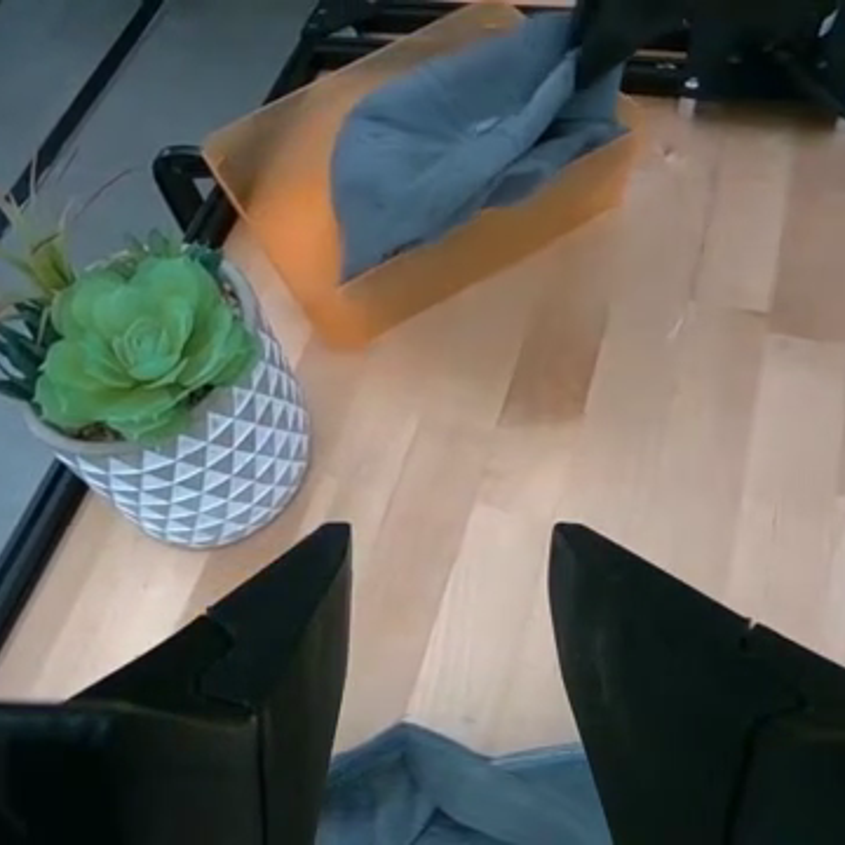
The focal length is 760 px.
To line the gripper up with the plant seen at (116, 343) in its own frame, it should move 5.0 inches to the left and 1.0 inches down.
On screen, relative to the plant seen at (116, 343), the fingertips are lower.
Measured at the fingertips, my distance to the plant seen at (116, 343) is 10.7 inches.
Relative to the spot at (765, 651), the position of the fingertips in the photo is higher.
